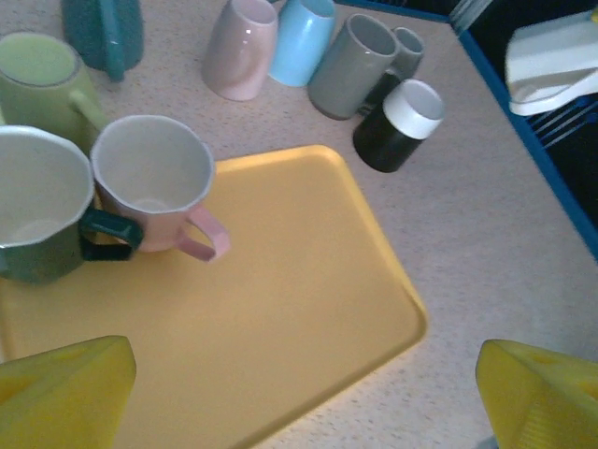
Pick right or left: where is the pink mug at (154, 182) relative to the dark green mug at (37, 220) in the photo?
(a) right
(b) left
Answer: (a) right
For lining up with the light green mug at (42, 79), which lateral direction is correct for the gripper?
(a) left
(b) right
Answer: (a) left
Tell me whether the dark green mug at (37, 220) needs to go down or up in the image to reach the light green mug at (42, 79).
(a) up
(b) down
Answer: (a) up
